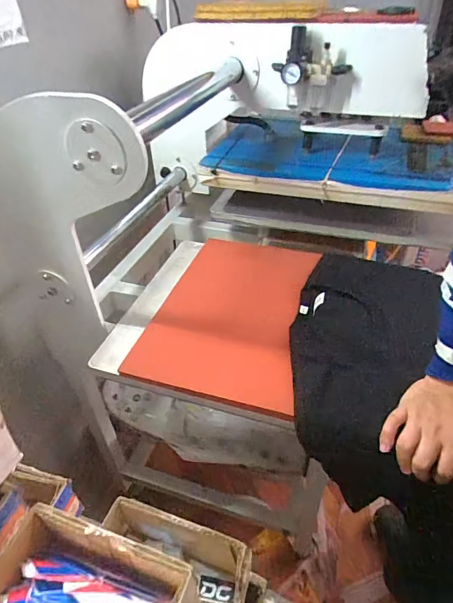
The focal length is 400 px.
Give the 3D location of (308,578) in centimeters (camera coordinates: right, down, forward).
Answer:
(23.8, 80.6, 115.3)

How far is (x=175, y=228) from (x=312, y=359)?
760 mm

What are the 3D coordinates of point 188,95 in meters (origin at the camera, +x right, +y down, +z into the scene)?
(-0.063, -0.346, 0.667)

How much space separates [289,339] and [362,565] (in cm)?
94.1

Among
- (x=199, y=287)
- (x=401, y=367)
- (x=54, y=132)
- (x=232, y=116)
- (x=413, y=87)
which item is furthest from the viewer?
(x=232, y=116)

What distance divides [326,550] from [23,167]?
1.28 m

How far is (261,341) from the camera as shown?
0.66 meters

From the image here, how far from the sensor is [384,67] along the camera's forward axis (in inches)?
32.14

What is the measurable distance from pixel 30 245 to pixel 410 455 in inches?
24.64

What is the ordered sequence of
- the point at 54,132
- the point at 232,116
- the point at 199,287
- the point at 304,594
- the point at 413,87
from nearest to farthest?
the point at 54,132 → the point at 199,287 → the point at 413,87 → the point at 232,116 → the point at 304,594

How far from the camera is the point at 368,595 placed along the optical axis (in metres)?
1.12

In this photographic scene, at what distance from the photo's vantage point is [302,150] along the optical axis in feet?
3.08

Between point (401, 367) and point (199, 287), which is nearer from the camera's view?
point (401, 367)

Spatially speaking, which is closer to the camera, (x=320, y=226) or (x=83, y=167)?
(x=83, y=167)

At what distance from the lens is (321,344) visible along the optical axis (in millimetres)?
633

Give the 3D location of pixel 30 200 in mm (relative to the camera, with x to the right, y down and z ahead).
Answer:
(-282, -145, 569)

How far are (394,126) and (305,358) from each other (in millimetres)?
728

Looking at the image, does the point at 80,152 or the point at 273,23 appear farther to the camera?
the point at 273,23

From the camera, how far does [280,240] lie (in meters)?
1.07

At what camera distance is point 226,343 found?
2.145 ft

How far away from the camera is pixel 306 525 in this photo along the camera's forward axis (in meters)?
1.08

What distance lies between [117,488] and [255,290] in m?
0.77

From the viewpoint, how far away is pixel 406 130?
1003 mm
